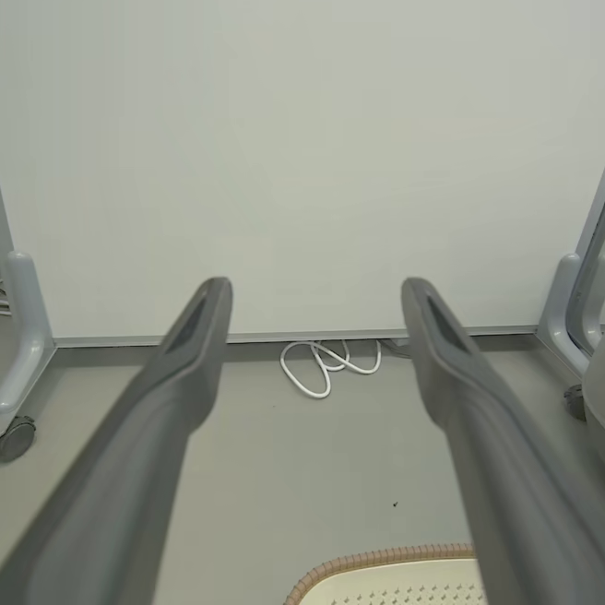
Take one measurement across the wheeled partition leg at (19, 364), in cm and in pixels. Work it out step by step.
Actual size ≈ 28.0 cm
Edges: (4, 458), (35, 269)
Apparent size = √((35 - 4)² + (458 - 269)²) = 192 px
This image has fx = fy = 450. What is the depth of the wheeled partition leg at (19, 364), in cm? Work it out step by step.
Depth = focal length × actual size / apparent size = 450 × 28.0 / 192 = 65.6 cm
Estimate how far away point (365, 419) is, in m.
0.756
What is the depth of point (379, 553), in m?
0.400
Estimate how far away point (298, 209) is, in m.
0.718
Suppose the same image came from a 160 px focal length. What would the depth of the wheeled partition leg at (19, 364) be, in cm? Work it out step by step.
Depth = focal length × actual size / apparent size = 160 × 28.0 / 192 = 23.3 cm
